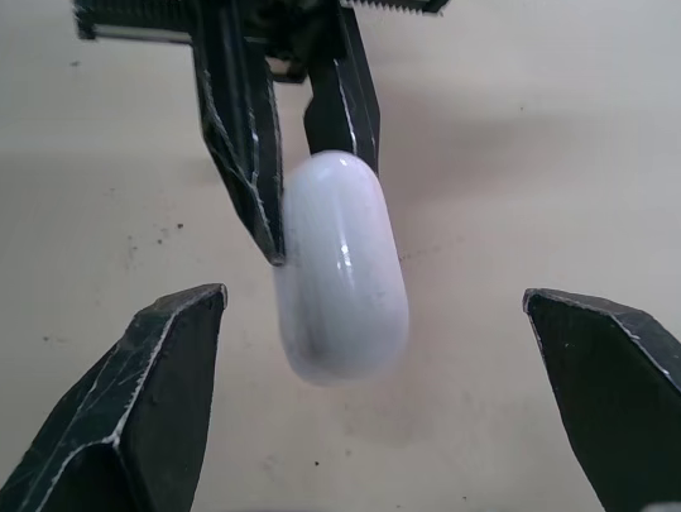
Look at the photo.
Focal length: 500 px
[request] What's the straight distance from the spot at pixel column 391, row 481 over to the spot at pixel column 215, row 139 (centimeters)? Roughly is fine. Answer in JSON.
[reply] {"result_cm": 12}
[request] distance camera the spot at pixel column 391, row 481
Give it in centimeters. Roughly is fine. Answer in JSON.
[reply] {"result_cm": 16}
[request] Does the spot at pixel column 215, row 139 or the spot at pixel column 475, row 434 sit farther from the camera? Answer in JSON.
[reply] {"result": "spot at pixel column 475, row 434"}
